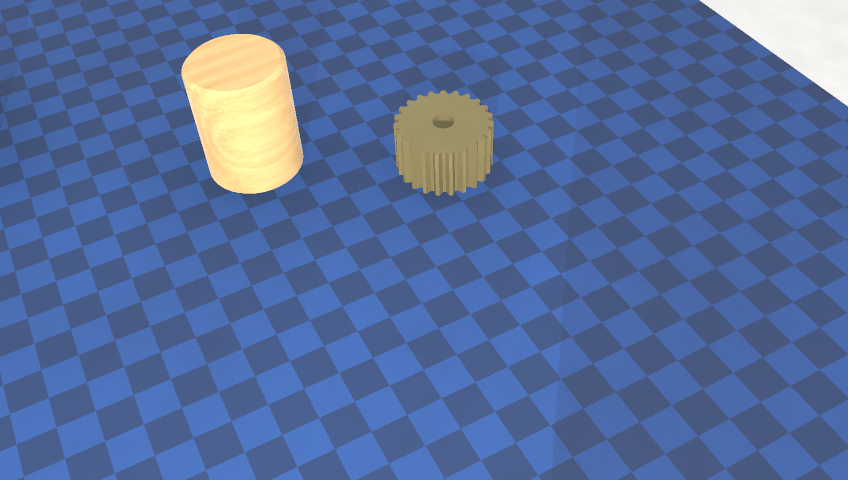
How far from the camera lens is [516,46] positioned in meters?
0.373

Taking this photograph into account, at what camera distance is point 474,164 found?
306 millimetres

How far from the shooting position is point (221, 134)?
0.295 m

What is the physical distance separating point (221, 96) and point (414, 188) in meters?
0.076

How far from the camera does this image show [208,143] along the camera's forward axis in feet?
0.993

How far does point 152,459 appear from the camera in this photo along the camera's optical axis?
245mm

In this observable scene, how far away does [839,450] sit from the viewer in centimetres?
24.0

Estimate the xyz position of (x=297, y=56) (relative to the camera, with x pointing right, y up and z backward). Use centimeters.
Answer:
(-5.5, 8.0, -37.4)

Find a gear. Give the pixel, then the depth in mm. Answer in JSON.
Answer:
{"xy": [444, 142], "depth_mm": 303}

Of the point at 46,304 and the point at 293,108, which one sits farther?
the point at 293,108

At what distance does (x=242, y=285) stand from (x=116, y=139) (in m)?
0.098

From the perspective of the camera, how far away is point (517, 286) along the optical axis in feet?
0.929

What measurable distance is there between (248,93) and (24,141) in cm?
11.7

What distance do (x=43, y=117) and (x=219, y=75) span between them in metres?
0.107

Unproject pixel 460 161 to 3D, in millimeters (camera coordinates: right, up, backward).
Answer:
(13, 28, -303)

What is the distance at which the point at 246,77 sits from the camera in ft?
0.941

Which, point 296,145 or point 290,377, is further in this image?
point 296,145
